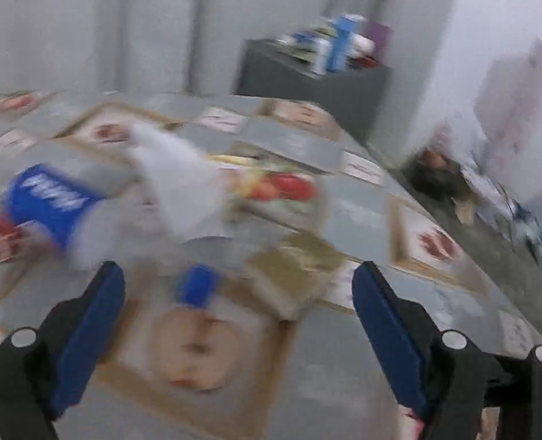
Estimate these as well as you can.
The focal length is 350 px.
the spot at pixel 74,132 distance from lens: 39.1 cm
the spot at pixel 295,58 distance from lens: 106.4 cm
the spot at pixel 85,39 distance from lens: 87.1 cm
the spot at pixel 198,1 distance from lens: 92.9 cm
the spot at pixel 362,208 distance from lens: 40.6 cm
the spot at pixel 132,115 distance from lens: 44.8 cm
